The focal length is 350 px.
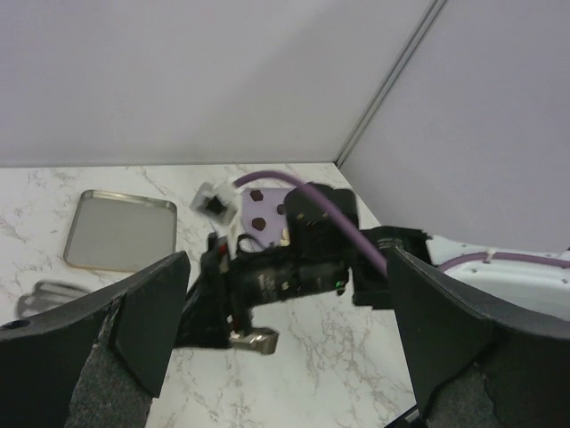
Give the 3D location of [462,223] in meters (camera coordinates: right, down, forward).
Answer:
(0.449, 0.020, 0.902)

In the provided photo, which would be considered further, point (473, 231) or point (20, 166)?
point (473, 231)

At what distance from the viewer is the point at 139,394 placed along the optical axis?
0.101m

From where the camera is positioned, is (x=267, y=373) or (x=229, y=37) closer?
(x=267, y=373)

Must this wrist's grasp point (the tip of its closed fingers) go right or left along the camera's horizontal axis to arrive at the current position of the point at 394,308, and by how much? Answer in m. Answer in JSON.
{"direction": "right", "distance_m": 0.044}

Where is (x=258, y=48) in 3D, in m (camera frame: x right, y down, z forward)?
(-0.068, -0.361, 0.751)

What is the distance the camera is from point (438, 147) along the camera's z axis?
0.935 m

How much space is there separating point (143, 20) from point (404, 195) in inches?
30.96

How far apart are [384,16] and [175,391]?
0.914 m

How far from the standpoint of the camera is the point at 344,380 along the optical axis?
64.8 cm

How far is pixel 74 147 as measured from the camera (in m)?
0.719

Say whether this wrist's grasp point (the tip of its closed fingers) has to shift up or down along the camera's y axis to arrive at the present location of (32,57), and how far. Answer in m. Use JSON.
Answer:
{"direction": "up", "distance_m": 0.279}

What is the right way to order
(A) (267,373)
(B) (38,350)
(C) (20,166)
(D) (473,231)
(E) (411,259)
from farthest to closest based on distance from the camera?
1. (D) (473,231)
2. (C) (20,166)
3. (A) (267,373)
4. (E) (411,259)
5. (B) (38,350)

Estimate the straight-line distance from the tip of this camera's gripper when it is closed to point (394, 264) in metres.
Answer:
0.045

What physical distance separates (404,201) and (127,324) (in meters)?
1.019

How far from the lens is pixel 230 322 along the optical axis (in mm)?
355

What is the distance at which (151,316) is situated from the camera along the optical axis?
11.0cm

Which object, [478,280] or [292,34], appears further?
[292,34]

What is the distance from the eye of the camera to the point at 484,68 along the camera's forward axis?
81.9cm

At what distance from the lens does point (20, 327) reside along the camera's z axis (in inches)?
2.83

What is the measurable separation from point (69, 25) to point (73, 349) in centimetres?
66.8

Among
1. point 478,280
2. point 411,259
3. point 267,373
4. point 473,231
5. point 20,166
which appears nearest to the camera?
point 411,259

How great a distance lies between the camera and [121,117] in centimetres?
71.9

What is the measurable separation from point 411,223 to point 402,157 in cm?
19.6

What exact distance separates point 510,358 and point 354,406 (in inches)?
25.30

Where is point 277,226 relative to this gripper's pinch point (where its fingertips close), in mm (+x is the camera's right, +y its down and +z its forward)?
(-29, 9, 704)

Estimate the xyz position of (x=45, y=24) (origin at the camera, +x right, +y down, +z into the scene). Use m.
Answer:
(-0.385, -0.301, 0.543)
